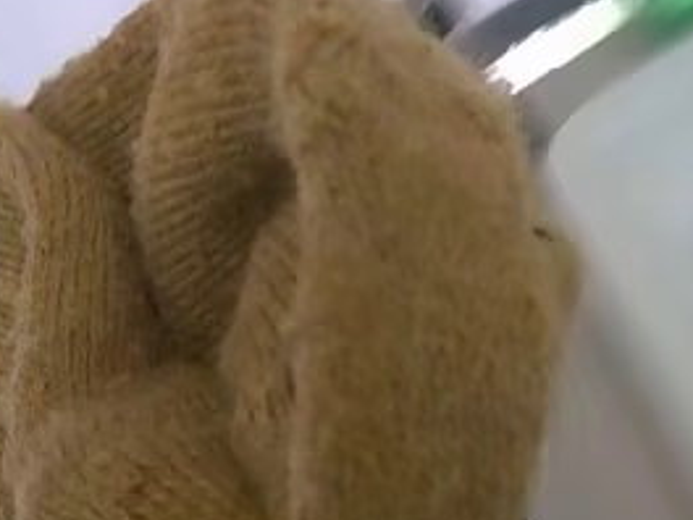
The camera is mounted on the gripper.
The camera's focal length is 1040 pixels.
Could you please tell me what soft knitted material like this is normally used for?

Making warm clothing

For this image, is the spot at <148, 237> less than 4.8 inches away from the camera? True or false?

True.

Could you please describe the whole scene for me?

A brown, ribbed knit fabric is bunched up very close to the camera and fills most of the view. Behind it, the background is blurry, with pale white and grey surfaces and a bright reflective strip near the top right. A small patch of green is visible in the top right corner.

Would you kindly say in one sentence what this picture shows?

It is a close-up of folded brown knitted fabric in front of a blurry, pale background.

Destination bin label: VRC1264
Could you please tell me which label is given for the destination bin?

The destination bin label is VRC1264.

